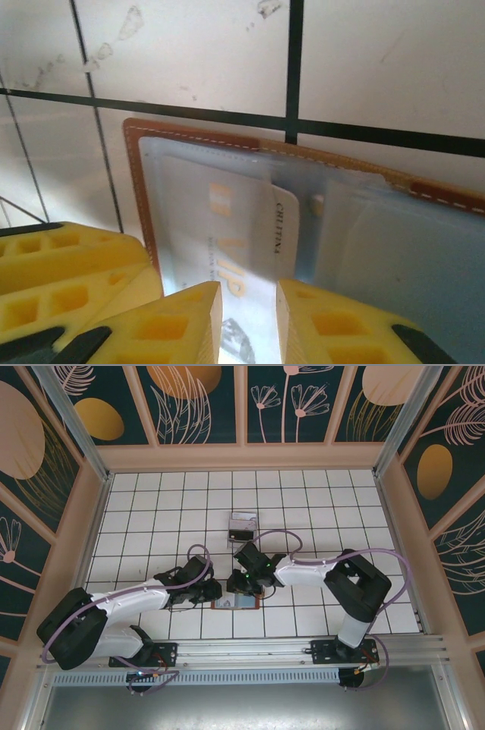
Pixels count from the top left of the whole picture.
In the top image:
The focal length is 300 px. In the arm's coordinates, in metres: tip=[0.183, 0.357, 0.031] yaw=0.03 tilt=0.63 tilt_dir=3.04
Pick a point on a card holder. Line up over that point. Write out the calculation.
Card holder: at (137, 174)
Going straight down, the gripper lands at: (266, 277)
Error right in the picture ≈ -0.063 m
Error up in the picture ≈ 0.024 m
Picture right, in the arm's axes = (cos(yaw), sin(yaw)) = (cos(0.03), sin(0.03)) = (1.000, 0.030)
Picture up, in the arm's axes = (-sin(yaw), cos(yaw)) = (-0.030, 1.000)
Move = error right × picture right + error up × picture up = -0.063 × (1.000, 0.030) + 0.024 × (-0.030, 1.000) = (-0.064, 0.022) m
Goal = tip + move = (0.183, 0.357) + (-0.064, 0.022) = (0.119, 0.379) m
Length of the move = √((-0.064)² + 0.022²) = 0.068 m
Already lined up (within 0.02 m)? 0.068 ≥ 0.02, so no
